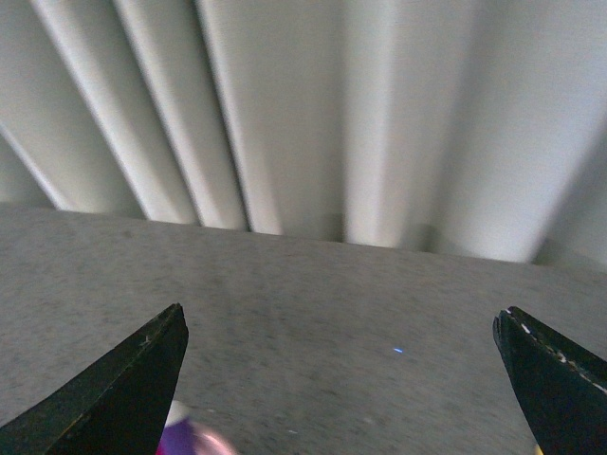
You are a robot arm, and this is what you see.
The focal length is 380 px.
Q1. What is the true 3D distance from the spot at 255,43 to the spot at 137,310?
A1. 268 millimeters.

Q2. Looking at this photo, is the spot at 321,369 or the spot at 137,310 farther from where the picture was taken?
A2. The spot at 137,310.

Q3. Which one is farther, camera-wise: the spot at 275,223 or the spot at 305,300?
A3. The spot at 275,223.

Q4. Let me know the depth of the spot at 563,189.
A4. 310 millimeters.

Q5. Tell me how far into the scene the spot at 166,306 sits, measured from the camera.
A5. 371 millimeters.

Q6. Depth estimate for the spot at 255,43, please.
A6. 277 millimeters.

